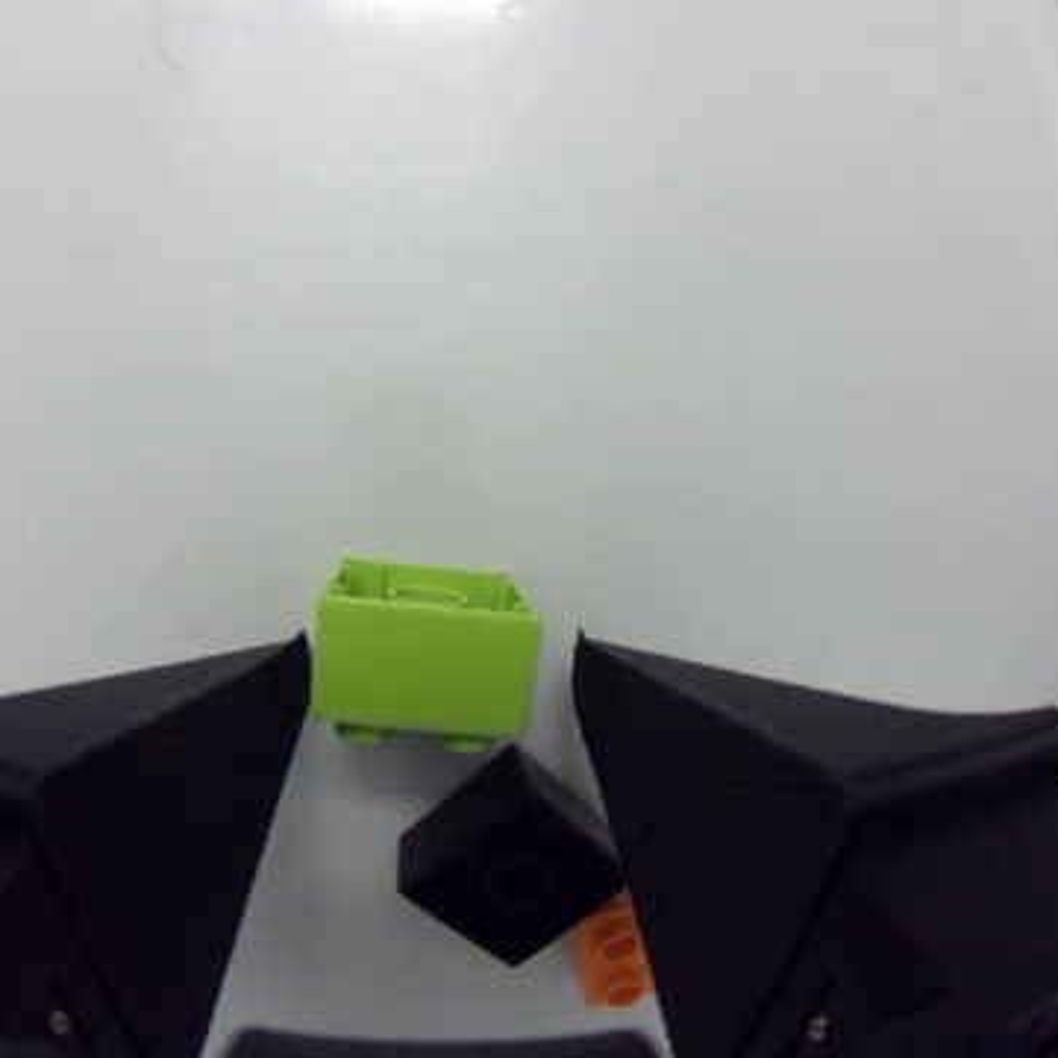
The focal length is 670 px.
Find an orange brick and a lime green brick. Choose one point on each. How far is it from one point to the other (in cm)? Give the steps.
Orange brick: pixel (612, 947), depth ≈ 11.0 cm
Lime green brick: pixel (427, 648), depth ≈ 9.2 cm
Difference in the image plane ≈ 8.2 cm
Depth difference = 11.0 - 9.2 = 1.8 cm
Total distance = √(difference in the image plane² + depth difference²) = √(8.2² + 1.8²) = 8.4 cm
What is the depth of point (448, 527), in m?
0.121
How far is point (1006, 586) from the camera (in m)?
0.128
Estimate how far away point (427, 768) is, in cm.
12.4
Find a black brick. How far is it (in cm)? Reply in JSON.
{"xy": [512, 853], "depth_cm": 10.2}
